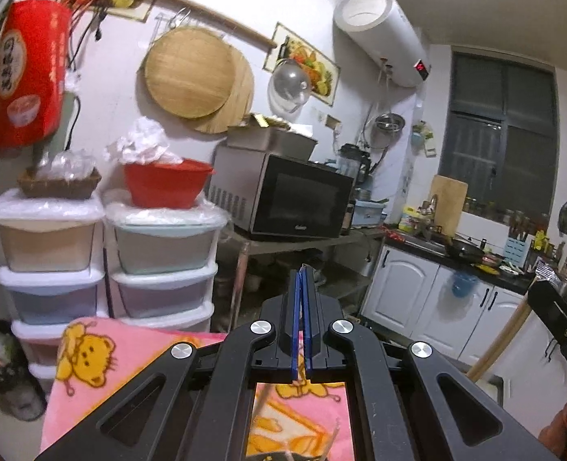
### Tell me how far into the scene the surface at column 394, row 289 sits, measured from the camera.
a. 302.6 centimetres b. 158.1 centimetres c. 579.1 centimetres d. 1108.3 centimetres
b. 158.1 centimetres

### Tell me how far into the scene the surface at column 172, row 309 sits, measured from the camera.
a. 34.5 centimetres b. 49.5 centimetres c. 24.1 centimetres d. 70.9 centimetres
d. 70.9 centimetres

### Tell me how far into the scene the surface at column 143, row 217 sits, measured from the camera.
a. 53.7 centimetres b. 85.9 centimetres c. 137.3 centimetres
a. 53.7 centimetres

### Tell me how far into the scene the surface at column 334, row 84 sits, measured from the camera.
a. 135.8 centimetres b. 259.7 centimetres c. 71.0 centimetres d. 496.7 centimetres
a. 135.8 centimetres

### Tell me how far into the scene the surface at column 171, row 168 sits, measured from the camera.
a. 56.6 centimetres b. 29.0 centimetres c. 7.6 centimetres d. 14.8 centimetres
a. 56.6 centimetres

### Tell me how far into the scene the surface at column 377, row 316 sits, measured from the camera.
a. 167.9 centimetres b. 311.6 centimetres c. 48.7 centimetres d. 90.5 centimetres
a. 167.9 centimetres

